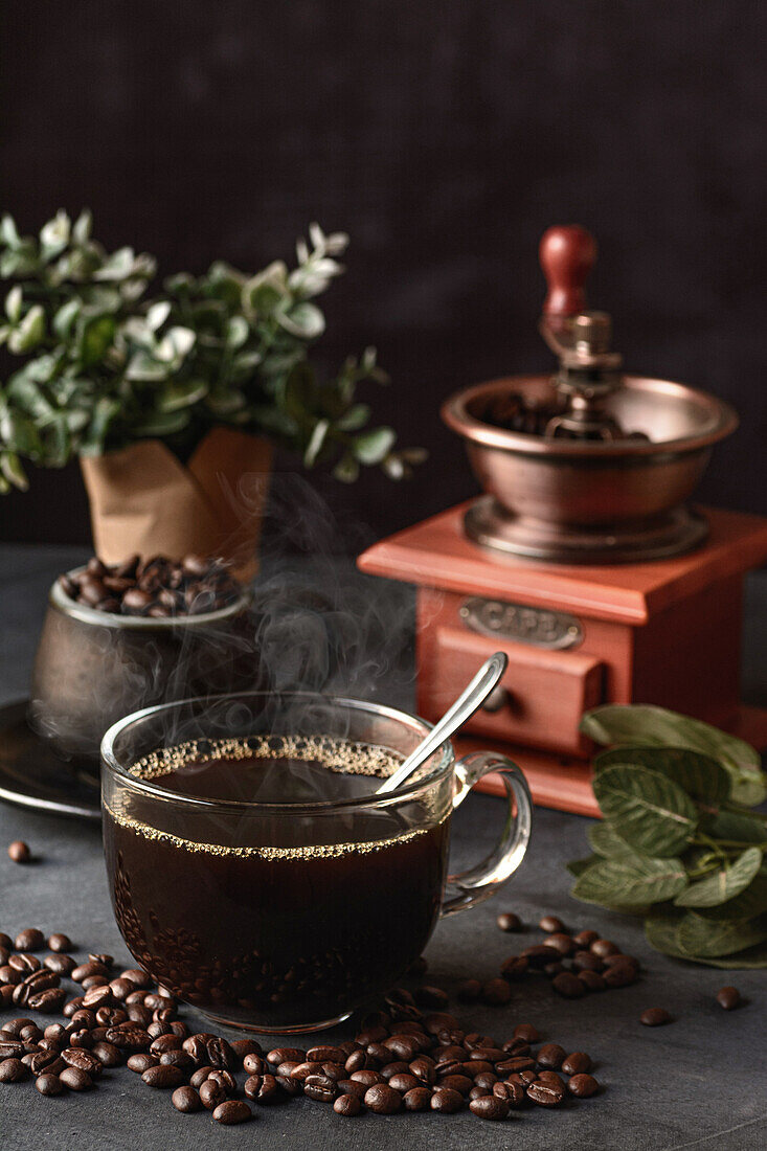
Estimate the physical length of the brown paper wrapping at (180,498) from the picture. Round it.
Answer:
~7 cm
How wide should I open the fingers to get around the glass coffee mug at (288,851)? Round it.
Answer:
~10 cm
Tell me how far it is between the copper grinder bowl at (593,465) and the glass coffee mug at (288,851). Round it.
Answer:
~23 cm
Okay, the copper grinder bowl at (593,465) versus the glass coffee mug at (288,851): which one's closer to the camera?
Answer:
The glass coffee mug
